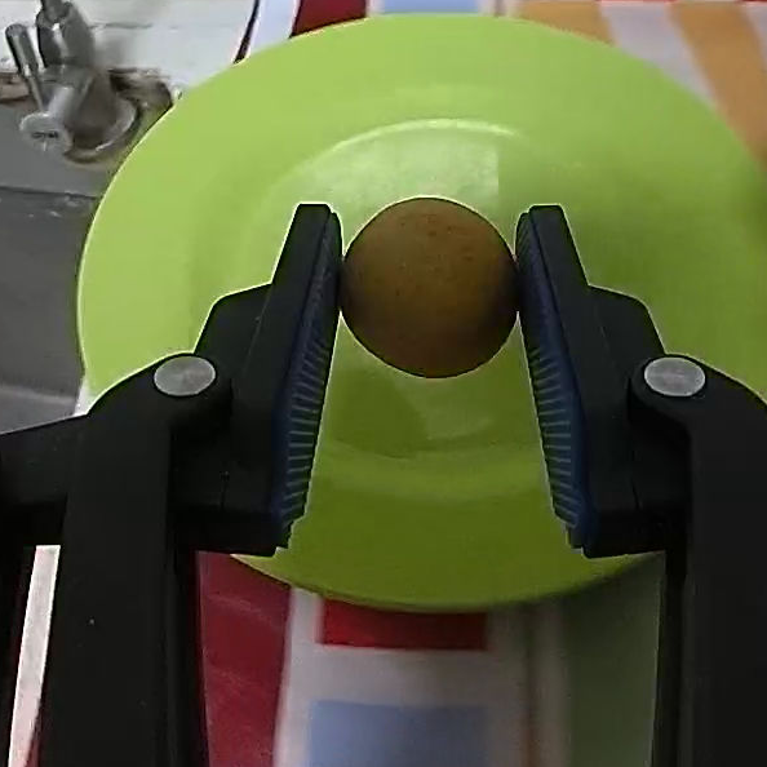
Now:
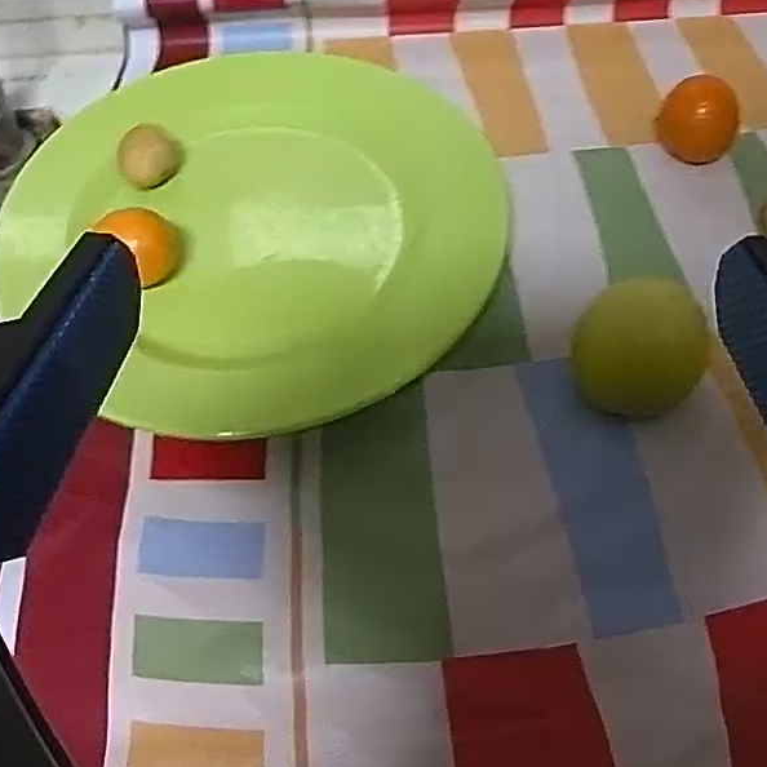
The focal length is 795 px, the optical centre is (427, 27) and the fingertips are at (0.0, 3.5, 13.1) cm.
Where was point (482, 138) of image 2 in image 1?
[744, 150]
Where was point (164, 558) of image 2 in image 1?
[344, 756]
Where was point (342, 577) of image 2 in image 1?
out of view
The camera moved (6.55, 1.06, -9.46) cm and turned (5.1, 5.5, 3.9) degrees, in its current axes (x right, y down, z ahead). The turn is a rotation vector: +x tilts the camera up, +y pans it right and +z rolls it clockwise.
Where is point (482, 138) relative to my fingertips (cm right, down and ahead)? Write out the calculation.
Match in image 1: (744, 150)
Lens distortion: too large to triangulate
Depth ≈ 35.2 cm
Right of the camera = (x - centre x) * depth / focal length = (482 - 427) * 35.2 / 795 = 2.4 cm
Down from the camera = (y - centre y) * depth / focal length = (138 - 27) * 35.2 / 795 = 4.9 cm
From the fingertips = (right, down, depth) - fingertips = (2.4, 4.9, 35.2) - (0.0, 3.5, 13.1) = (2.4, 1.4, 22.1) cm
Between the fingers? no
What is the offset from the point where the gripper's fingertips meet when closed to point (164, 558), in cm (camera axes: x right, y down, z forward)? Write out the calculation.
Match in image 1: (344, 756)
Lens distortion: too large to triangulate
Depth ≈ 20.2 cm
Right of the camera ≈ -8.4 cm
Down from the camera ≈ 16.9 cm
From the fingertips = (right, down, depth) - fingertips = (-8.4, 16.9, 20.2) - (0.0, 3.5, 13.1) = (-8.4, 13.4, 7.1) cm
Between the fingers? no
